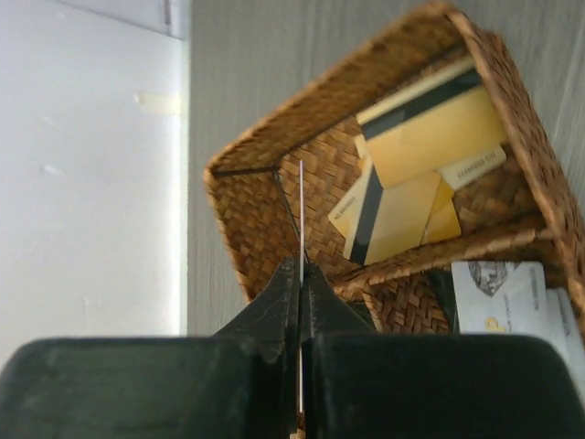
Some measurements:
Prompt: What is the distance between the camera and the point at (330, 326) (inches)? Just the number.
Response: 3.3

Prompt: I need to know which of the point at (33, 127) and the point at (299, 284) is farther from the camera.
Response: point at (33, 127)

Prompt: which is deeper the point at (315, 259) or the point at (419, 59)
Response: point at (315, 259)

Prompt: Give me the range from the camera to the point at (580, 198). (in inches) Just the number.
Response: 8.0

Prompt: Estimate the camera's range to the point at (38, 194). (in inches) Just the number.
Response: 13.8

